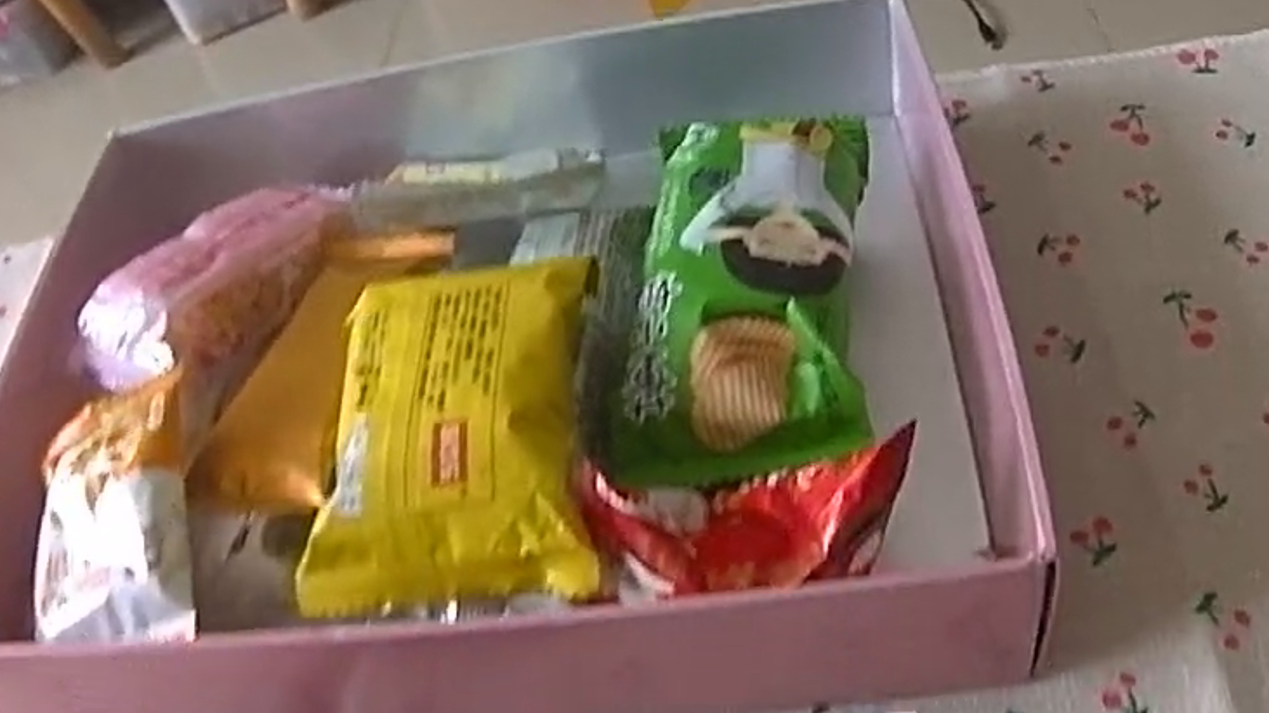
Operator: Suppose I mirror this picture across its vertical axis. Would the pink box near (953,604) then appear on the right or left?
Robot: left
Operator: If a tool sweeps the yellow packet near (453,470) leftward in the camera image, does the yellow packet near (453,470) get closer to the green crisp pack?
Robot: no
Operator: A horizontal scan of the image sees the yellow packet near (453,470) before the green crisp pack. At which edge, left or right, does the scan finish?
Robot: right
